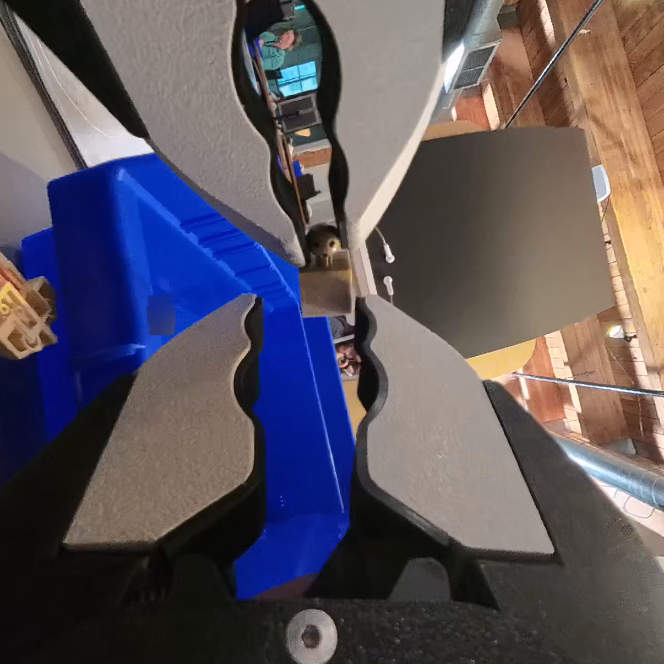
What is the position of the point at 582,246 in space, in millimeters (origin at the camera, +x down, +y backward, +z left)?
(-130, -691, -379)

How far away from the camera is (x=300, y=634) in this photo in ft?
0.170

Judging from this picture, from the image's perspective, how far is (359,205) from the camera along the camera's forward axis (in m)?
0.112

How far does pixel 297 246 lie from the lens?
0.121 m

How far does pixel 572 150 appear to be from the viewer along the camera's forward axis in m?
0.689

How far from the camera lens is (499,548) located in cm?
6.5

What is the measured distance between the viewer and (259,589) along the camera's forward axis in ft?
0.858

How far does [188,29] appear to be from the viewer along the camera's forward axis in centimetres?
7.9

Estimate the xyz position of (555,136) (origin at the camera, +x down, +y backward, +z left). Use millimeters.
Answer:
(-289, -669, -329)

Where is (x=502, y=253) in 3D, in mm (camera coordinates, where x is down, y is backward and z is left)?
(-107, -618, -232)

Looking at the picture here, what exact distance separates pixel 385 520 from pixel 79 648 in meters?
0.043

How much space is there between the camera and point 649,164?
333.5 centimetres

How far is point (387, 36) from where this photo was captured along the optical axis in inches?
3.34
